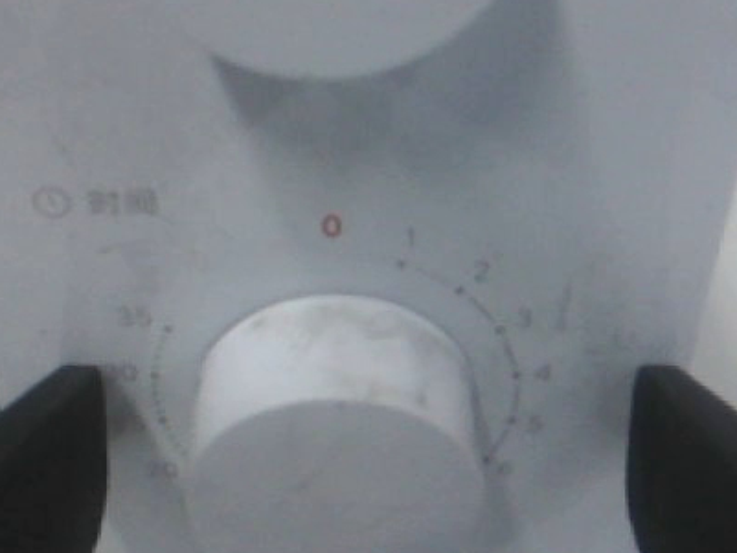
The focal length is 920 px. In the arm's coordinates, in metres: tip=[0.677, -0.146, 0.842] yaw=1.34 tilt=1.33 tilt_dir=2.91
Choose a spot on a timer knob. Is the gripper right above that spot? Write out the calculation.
Timer knob: at (337, 417)
Going straight down, the gripper lands at: (372, 427)
Gap right in the picture: about -0.005 m
Gap up in the picture: about -0.011 m
Picture right, in the arm's axes = (cos(yaw), sin(yaw)) = (cos(1.34), sin(1.34)) = (0.229, 0.973)
Picture up, in the arm's axes = (-sin(yaw), cos(yaw)) = (-0.973, 0.229)
Move = gap right * picture right + gap up * picture up = -0.005 * (0.229, 0.973) + (-0.011) * (-0.973, 0.229) = (0.010, -0.007) m
Goal = tip + move = (0.677, -0.146) + (0.010, -0.007) = (0.687, -0.153) m
Distance to move = sqrt(0.010^2 + (-0.007)^2) = 0.012 m
Lined up (within 0.02 m)? 0.012 < 0.02, so yes
